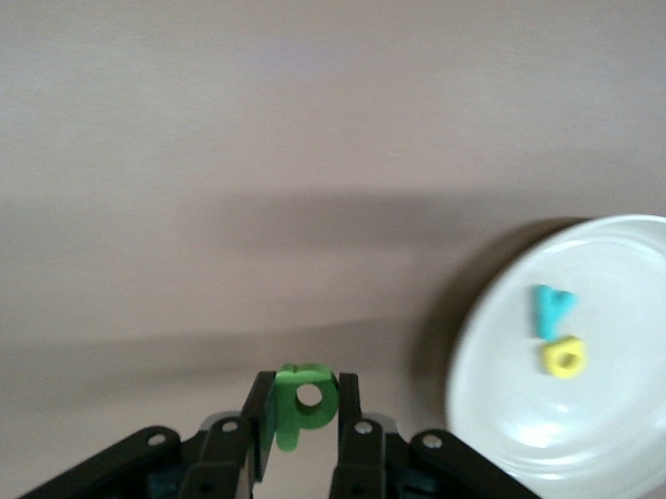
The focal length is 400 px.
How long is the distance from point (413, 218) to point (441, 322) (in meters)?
0.067

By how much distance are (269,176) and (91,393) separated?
0.155 meters

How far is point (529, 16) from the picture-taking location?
0.211 metres

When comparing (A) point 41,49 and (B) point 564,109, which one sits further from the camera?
(B) point 564,109

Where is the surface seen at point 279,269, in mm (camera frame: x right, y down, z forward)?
(-31, 10, 221)

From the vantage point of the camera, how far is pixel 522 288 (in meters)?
0.241

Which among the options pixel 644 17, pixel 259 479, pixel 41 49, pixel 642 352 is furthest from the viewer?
pixel 642 352

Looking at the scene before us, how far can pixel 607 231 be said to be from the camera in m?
0.229

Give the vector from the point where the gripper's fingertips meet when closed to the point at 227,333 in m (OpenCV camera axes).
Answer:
(-0.050, -0.014, 0.060)

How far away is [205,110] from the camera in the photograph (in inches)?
7.74

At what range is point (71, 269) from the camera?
203 mm

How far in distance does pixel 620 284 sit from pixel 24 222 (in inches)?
13.35

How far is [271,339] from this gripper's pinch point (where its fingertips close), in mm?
71

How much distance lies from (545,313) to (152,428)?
0.721 feet

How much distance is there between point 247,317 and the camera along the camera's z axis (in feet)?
0.735

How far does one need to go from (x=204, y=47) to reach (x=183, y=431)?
209 millimetres

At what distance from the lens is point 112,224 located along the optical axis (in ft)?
0.661

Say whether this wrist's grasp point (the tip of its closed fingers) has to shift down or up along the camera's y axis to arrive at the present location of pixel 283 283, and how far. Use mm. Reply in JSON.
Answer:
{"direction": "up", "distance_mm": 42}

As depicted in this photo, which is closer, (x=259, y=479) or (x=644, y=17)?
(x=259, y=479)

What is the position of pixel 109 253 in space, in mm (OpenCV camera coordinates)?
(-115, 1, 204)

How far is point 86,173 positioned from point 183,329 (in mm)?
93

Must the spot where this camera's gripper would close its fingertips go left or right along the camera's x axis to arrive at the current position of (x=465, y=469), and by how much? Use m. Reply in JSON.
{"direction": "right", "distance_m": 0.043}

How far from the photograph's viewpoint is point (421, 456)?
0.342 ft

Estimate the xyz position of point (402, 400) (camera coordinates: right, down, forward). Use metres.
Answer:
(0.042, 0.094, 0.252)

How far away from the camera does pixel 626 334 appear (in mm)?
263

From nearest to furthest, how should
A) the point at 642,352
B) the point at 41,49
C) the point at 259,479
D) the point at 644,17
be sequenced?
the point at 259,479
the point at 41,49
the point at 644,17
the point at 642,352
